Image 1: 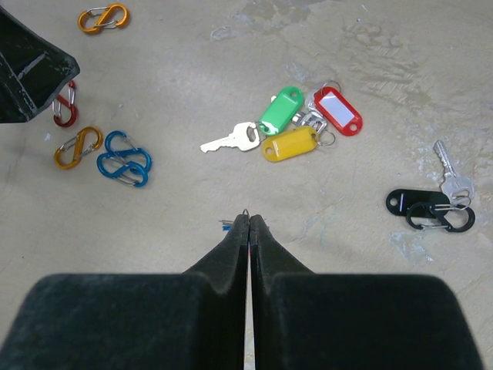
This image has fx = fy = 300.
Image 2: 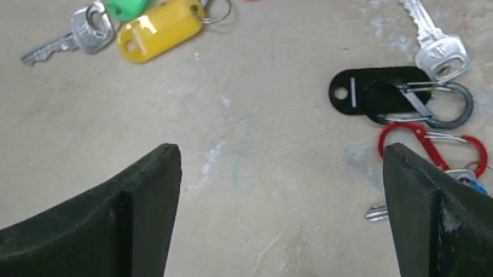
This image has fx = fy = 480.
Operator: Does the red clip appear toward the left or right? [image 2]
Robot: Right.
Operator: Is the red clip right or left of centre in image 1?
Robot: Left.
